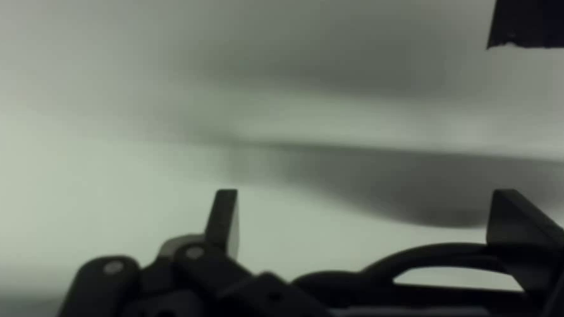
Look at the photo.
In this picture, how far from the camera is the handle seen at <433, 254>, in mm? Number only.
172
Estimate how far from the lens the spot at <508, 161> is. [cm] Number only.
18.9
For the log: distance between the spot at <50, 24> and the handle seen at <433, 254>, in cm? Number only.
15.8
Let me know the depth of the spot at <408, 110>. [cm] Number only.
17.7
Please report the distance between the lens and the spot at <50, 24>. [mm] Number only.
156
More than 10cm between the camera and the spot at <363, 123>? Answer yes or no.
yes
